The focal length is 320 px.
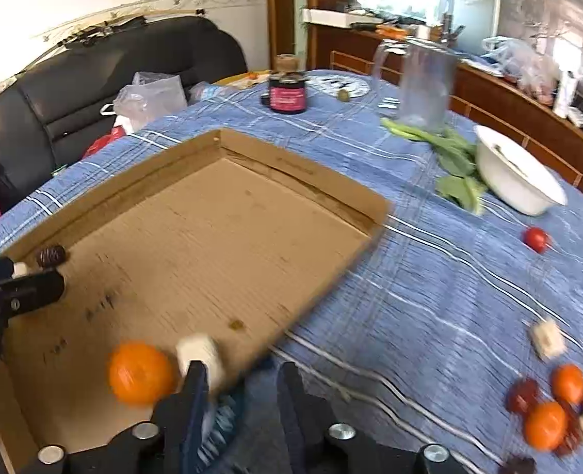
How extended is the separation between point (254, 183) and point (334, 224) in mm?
92

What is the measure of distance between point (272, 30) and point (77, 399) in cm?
157.1

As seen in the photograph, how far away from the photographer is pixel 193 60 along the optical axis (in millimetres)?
1087

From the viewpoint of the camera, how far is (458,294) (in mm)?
227

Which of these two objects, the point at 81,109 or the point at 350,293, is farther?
the point at 81,109

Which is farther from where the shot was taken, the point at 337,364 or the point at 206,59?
the point at 206,59

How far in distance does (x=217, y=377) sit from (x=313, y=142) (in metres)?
0.310

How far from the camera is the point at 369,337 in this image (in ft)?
0.639

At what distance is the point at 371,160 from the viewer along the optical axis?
1.174 feet

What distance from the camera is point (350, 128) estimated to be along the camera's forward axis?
16.73 inches

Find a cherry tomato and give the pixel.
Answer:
(537, 239)

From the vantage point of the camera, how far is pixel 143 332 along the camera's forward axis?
0.591ft

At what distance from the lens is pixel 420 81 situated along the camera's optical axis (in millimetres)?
385

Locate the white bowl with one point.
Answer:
[518, 174]

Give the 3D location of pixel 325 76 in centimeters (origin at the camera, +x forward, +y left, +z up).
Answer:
(59.8, -8.1, 33.3)

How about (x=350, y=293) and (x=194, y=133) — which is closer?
(x=350, y=293)

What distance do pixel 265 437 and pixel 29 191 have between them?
3.547 feet

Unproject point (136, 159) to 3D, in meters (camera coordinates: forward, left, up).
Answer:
(0.340, 0.179, 0.098)

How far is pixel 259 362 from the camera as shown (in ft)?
0.580

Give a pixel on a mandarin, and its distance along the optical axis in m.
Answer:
[141, 373], 0.135 m
